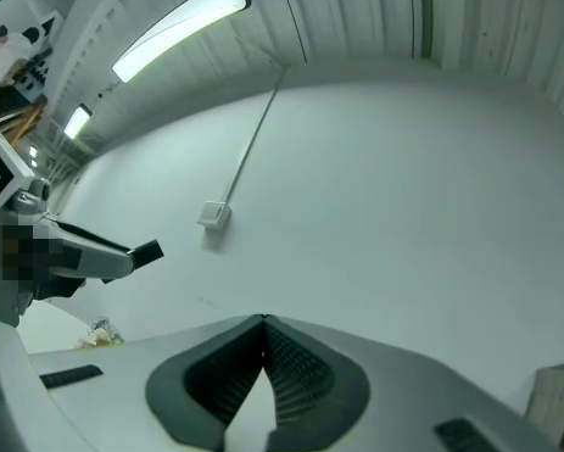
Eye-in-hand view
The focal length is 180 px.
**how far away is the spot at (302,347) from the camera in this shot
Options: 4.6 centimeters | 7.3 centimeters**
7.3 centimeters

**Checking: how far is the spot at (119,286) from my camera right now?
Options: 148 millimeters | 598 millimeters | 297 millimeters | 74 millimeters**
598 millimeters

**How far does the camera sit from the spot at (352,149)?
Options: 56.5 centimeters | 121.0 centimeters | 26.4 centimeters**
56.5 centimeters

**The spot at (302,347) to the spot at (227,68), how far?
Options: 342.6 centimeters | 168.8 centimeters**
168.8 centimeters

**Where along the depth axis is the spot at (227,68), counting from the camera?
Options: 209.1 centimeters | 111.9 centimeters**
111.9 centimeters

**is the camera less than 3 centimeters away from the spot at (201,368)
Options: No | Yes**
No

